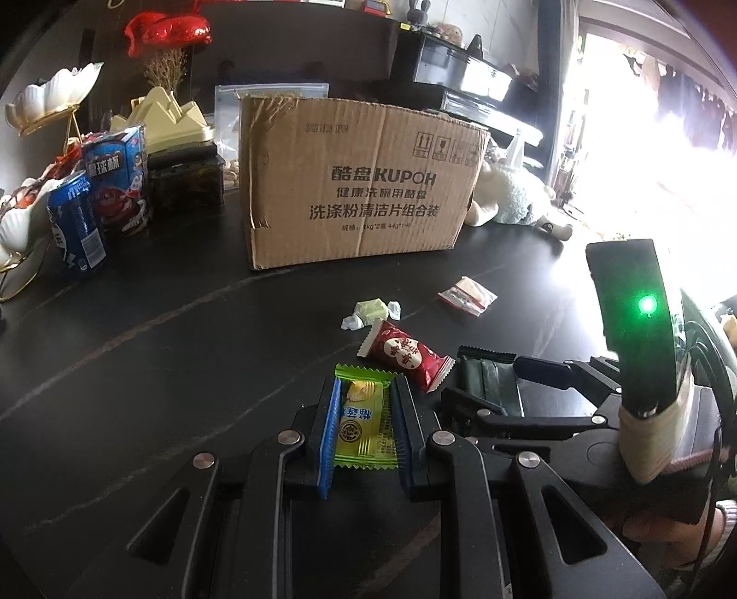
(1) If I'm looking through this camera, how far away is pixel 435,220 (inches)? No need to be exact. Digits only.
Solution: 11
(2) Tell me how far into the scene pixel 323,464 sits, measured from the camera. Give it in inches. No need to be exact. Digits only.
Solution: 3
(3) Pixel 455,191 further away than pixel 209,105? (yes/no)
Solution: No.
